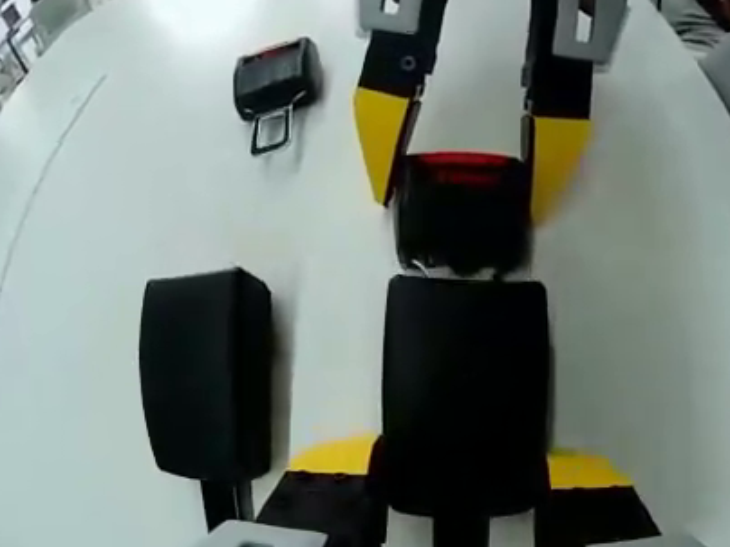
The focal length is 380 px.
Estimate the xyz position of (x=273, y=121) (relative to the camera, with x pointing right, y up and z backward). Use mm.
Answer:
(-54, 83, -199)

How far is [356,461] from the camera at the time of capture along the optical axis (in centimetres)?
9.5

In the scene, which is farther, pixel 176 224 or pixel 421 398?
pixel 176 224

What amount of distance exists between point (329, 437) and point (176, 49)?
33.6cm

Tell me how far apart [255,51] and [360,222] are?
0.179 m

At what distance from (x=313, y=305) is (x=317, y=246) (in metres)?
0.026

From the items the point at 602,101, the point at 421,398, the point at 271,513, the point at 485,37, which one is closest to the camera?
the point at 271,513

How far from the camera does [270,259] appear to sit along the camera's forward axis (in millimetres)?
164

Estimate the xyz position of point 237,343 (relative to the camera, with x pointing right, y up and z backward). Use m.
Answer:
(-0.043, -0.023, -0.121)

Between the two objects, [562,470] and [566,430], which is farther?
[566,430]

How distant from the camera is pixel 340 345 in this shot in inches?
5.65

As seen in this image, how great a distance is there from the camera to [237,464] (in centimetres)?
11.2

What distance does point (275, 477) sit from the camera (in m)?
0.128

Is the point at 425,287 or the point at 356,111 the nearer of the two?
the point at 425,287

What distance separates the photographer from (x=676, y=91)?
0.553 ft

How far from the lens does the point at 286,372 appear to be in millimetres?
143

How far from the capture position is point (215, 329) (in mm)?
122

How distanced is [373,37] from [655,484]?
0.202 meters

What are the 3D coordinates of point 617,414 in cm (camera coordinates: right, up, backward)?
(9.0, -5.4, -11.3)

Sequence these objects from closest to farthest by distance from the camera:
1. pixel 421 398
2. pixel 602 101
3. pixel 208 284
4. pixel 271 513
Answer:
pixel 271 513, pixel 421 398, pixel 208 284, pixel 602 101

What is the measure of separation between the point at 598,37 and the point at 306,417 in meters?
0.177

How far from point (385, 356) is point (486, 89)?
0.515 feet

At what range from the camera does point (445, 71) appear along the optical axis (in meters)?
0.197
